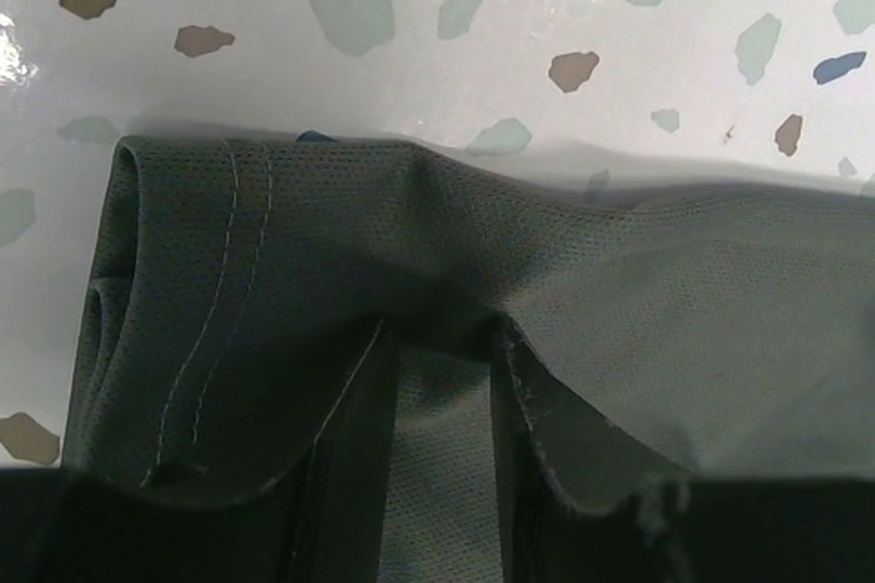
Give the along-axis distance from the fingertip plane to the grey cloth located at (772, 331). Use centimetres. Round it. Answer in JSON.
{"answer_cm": 3}
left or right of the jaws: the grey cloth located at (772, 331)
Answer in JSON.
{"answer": "right"}
